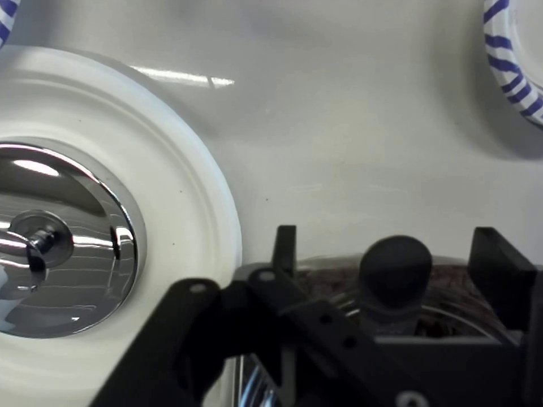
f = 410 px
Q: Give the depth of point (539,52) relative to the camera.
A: Approximately 23.4 cm
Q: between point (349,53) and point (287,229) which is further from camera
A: Point (349,53)
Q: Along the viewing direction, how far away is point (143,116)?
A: Approximately 23.7 cm
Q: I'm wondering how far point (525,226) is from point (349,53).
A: Approximately 16.8 cm
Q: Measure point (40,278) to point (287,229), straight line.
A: Approximately 19.1 cm
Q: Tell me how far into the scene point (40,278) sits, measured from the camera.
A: Approximately 27.2 cm
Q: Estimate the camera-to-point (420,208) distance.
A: Approximately 26.9 cm
